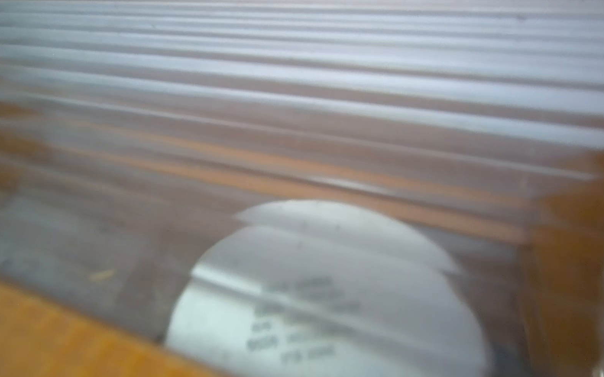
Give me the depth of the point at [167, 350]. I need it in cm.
9 cm from the camera.

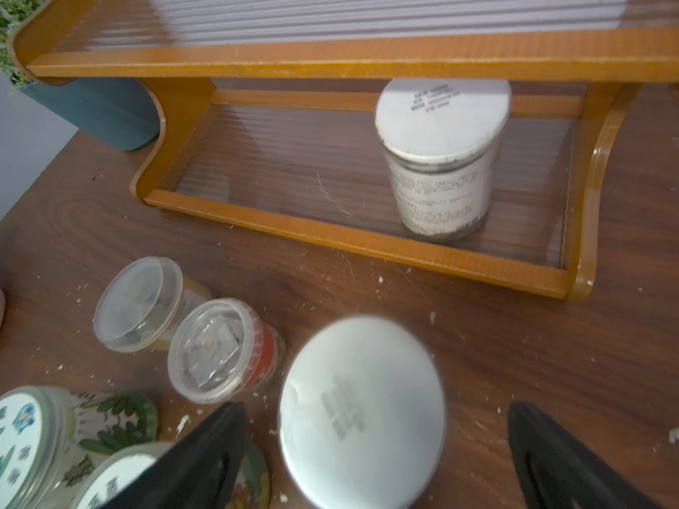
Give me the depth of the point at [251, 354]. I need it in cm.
22 cm from the camera.

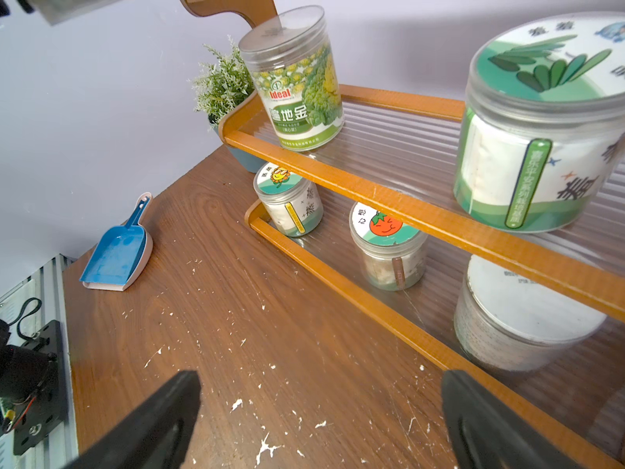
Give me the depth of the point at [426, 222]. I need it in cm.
20 cm from the camera.

